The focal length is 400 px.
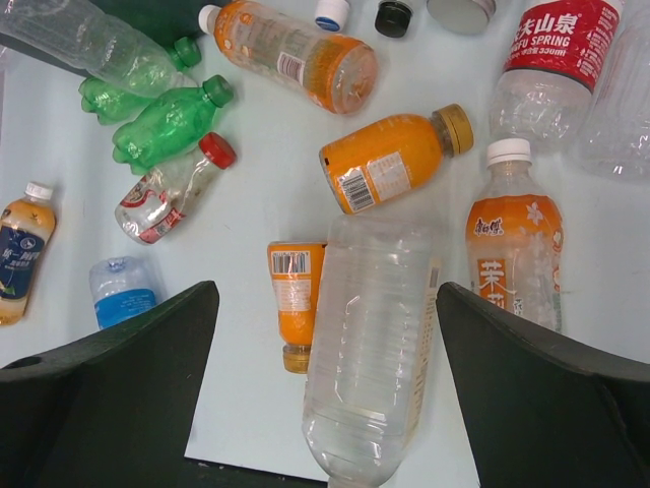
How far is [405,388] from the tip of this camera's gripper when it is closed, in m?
0.162

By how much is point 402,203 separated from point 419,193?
0.057ft

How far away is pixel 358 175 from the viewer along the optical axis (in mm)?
304

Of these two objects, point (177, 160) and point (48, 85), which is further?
point (48, 85)

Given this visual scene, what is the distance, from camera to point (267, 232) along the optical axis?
0.421m

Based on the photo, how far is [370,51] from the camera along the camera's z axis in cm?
34.3

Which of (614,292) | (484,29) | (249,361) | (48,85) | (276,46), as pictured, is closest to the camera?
(614,292)

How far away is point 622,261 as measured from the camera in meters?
0.282

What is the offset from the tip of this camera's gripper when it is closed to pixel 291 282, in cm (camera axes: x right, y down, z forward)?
(-3.0, 1.3, 18.5)

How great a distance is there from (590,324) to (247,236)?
323 mm

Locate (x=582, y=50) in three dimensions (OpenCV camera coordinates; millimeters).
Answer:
(164, -127, 255)

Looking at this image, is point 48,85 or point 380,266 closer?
point 380,266

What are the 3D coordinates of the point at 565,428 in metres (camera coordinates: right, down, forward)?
(0.042, 0.032, 0.070)

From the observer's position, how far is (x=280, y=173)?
0.420 metres

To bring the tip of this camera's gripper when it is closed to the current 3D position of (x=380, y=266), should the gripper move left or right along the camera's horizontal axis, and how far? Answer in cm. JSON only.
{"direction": "right", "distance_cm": 3.7}

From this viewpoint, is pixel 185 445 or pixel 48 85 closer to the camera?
pixel 185 445

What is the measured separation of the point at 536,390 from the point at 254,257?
368 millimetres

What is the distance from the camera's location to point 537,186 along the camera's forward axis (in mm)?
273

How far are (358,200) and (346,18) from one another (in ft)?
0.624

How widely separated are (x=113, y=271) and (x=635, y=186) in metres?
0.507

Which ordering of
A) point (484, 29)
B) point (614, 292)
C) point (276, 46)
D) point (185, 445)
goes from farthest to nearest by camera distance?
point (276, 46)
point (484, 29)
point (614, 292)
point (185, 445)

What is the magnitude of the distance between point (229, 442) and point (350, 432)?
0.202 metres

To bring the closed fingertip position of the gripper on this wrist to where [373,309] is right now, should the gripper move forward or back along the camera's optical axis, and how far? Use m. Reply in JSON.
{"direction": "forward", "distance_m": 0.135}

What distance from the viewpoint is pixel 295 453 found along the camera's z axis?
1.264 ft

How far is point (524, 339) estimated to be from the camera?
0.295 feet

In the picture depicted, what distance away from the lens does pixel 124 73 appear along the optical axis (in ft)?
1.369

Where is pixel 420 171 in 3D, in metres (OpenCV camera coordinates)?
(0.071, -0.058, 0.308)
